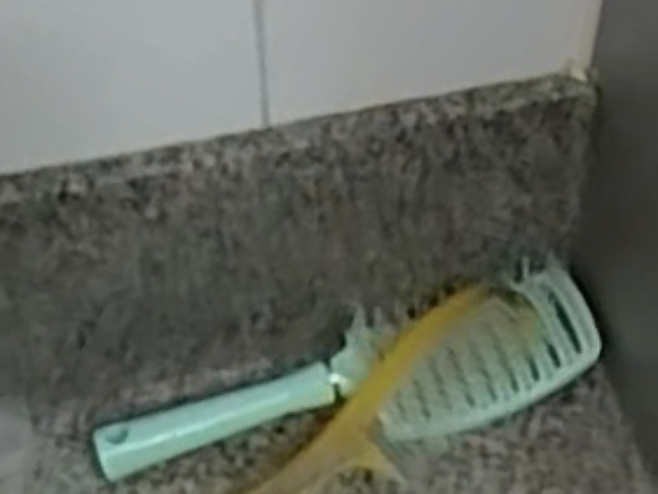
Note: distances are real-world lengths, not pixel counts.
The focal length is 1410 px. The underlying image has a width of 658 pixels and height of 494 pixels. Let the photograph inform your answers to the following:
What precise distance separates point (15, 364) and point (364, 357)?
6.59 inches

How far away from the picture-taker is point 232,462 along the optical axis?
2.267 feet

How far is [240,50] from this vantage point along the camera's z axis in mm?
600

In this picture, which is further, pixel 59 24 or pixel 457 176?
pixel 457 176

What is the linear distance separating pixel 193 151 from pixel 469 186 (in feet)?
0.457

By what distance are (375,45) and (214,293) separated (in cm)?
15.2

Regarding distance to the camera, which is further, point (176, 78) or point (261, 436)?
point (261, 436)

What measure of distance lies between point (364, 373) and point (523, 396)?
8.1cm

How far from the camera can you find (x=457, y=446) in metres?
0.692

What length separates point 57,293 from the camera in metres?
0.659

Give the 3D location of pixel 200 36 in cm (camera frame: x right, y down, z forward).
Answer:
(-5.4, -8.8, 58.7)

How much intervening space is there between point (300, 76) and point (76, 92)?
9.7cm

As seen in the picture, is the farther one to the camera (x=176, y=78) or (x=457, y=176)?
(x=457, y=176)

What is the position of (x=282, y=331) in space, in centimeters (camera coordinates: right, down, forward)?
(-2.3, 4.2, 71.8)

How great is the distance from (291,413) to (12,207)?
17.3 centimetres

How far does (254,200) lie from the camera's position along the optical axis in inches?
25.26

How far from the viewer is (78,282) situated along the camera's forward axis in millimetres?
656

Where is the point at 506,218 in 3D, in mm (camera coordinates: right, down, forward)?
(90, -14, 706)

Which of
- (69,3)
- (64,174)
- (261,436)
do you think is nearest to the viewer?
(69,3)

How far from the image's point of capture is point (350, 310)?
0.719 metres

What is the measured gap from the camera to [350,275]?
698mm

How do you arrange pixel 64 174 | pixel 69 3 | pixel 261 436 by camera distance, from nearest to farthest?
pixel 69 3 < pixel 64 174 < pixel 261 436

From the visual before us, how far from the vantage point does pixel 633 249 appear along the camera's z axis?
0.740 m
